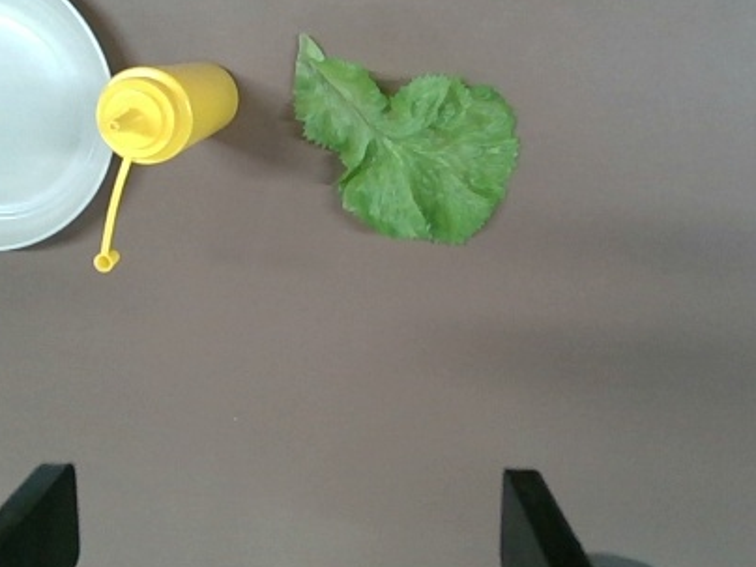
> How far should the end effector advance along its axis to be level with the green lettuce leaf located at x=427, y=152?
~325 mm
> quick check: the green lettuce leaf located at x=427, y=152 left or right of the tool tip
Right
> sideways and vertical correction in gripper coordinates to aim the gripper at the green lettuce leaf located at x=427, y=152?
69 mm right and 69 mm up
